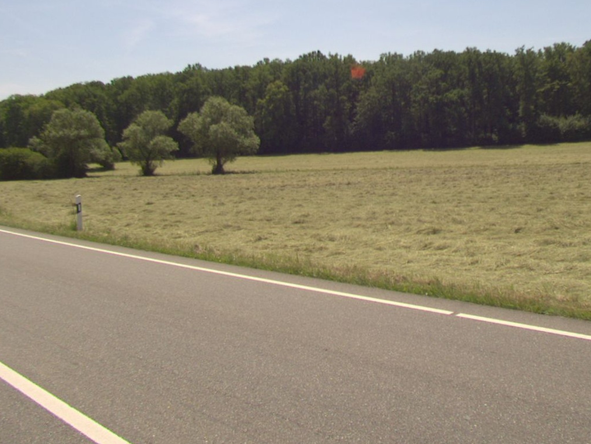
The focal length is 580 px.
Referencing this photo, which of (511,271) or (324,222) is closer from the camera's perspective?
(511,271)

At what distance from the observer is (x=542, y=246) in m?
16.4

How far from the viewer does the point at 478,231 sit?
19.8 meters

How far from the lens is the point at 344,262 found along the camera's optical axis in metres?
16.4

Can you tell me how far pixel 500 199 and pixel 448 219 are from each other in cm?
1034

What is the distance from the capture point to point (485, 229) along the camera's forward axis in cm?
1994

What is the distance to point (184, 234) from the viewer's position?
26.1 m

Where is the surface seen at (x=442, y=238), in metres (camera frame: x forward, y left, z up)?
(19.08, -4.92, -0.55)

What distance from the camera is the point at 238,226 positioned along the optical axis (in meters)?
27.1

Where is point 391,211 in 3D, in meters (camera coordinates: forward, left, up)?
(29.92, -5.01, 0.51)

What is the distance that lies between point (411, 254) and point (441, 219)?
25.9 feet

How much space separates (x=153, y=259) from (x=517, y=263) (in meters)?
8.39

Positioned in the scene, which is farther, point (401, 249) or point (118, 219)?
point (118, 219)

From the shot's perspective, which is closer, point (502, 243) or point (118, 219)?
point (502, 243)

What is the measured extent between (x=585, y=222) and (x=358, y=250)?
8.20 metres

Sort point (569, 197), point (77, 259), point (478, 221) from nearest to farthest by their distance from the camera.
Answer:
point (77, 259)
point (478, 221)
point (569, 197)

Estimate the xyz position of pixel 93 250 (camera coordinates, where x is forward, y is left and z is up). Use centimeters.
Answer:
(1309, 424, -57)

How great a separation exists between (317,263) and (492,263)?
4894 millimetres

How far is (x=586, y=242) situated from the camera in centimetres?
1593

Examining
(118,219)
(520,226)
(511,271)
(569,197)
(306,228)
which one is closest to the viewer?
(511,271)

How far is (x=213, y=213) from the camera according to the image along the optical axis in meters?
37.1

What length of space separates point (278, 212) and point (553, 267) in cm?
2245

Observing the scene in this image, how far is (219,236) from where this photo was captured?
24.4 metres
